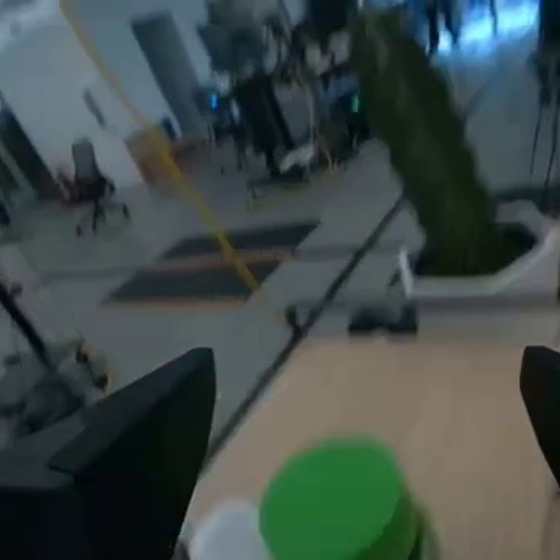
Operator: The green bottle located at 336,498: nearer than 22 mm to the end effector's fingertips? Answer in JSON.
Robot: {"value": false}
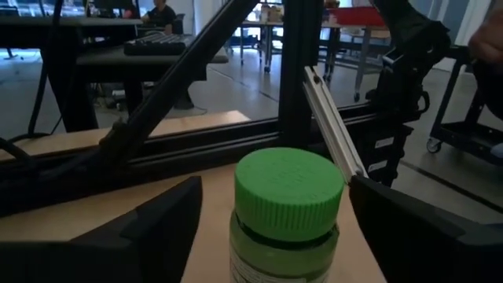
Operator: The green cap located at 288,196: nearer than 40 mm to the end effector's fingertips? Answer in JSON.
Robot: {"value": true}
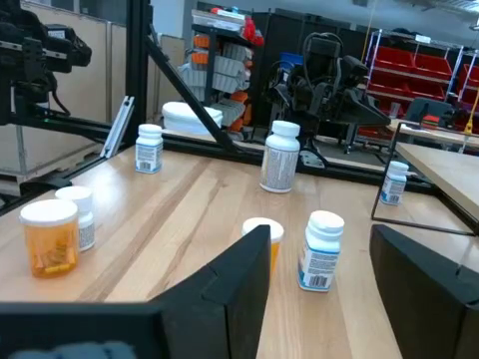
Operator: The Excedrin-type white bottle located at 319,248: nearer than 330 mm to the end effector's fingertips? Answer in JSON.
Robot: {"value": true}
